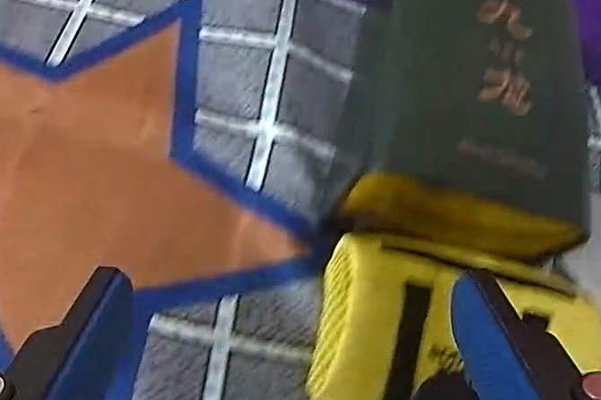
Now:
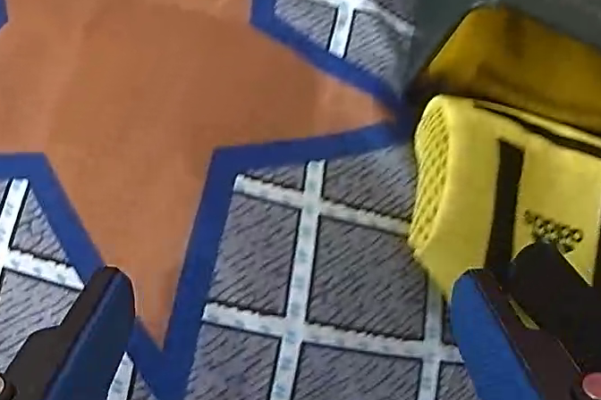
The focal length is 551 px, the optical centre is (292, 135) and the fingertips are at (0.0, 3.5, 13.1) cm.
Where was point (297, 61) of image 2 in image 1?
[214, 196]
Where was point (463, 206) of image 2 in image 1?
[360, 354]
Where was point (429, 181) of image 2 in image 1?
[330, 327]
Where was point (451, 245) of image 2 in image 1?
[345, 391]
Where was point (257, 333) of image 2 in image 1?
out of view
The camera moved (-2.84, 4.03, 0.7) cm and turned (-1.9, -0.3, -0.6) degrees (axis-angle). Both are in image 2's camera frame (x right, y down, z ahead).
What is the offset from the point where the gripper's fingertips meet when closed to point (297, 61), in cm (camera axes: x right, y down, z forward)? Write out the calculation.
In image 1: (214, 196)
Lens distortion: small
With the camera's turn undone = (214, 196) rotated by (1.9, 0.3, 0.6) degrees = (217, 177)
Disparity in y = 177 - 61 = 116 px
Pixels from centre = 177 - 135 = 42 px
Depth = (focal length * move down - pixels from centre * move ahead) / disparity = (551 * 4.03 - 42 * 0.7) / 116 = (2220.53 - 29.4) / 116 = 2191.13 / 116 = 18.9 cm
Right of the camera = (x - centre x) * depth / focal length = (297 - 292) * 18.9 / 551 = 0.2 cm
Down from the camera = (y - centre y) * depth / focal length = (61 - 135) * 18.9 / 551 = -2.5 cm
From the fingertips = (right, down, depth) - fingertips = (0.2, -2.5, 18.9) - (0.0, 3.5, 13.1) = (0.2, -6.0, 5.8) cm
Between the fingers? no
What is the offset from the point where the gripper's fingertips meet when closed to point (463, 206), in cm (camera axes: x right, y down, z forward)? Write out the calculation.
In image 1: (360, 354)
Lens distortion: too large to triangulate
Depth ≈ 15.0 cm
Right of the camera ≈ 4.8 cm
Down from the camera ≈ 2.0 cm
From the fingertips = (right, down, depth) - fingertips = (4.8, 2.0, 15.0) - (0.0, 3.5, 13.1) = (4.8, -1.5, 1.9) cm
Between the fingers? no
